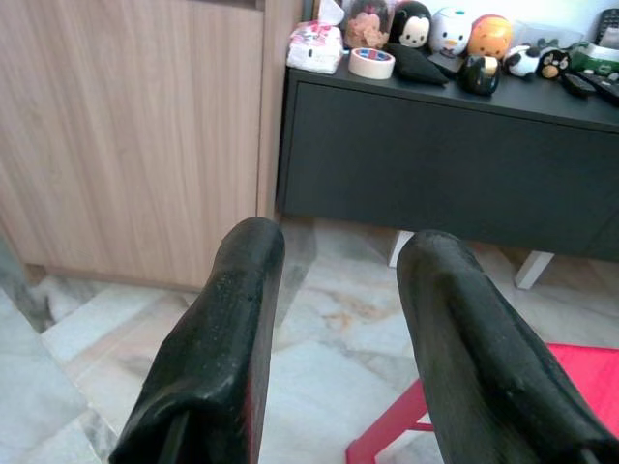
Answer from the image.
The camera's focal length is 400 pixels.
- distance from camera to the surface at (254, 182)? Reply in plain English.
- The camera sees the surface at (254, 182) at a depth of 72.3 centimeters.
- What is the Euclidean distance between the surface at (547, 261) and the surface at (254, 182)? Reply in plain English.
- The distance separating the surface at (547, 261) and the surface at (254, 182) is roughly 88.9 centimeters.
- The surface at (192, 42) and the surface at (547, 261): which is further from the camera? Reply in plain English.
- Between the surface at (192, 42) and the surface at (547, 261), the more distant from the lens is the surface at (547, 261).
